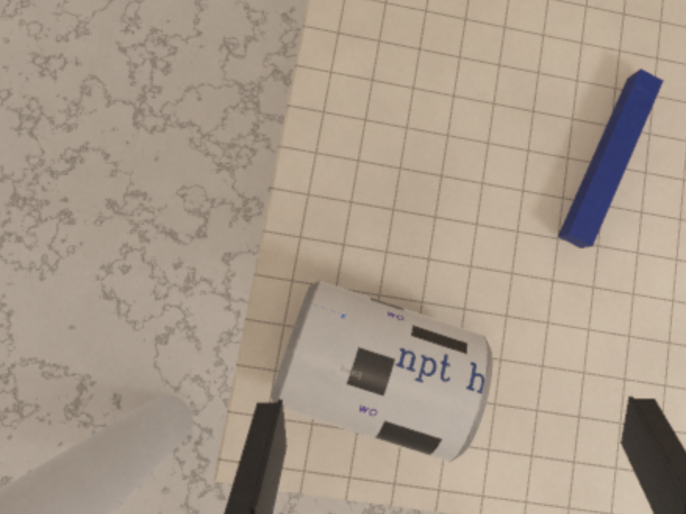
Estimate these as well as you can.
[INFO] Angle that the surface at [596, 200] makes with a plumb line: 90°
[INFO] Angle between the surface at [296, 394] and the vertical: 50°
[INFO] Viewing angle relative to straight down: 4°
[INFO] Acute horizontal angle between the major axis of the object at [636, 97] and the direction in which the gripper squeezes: 63°
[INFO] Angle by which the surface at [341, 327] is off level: 28°
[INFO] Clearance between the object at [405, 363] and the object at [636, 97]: 8.9 centimetres
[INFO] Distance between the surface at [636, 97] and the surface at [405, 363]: 24.1 centimetres
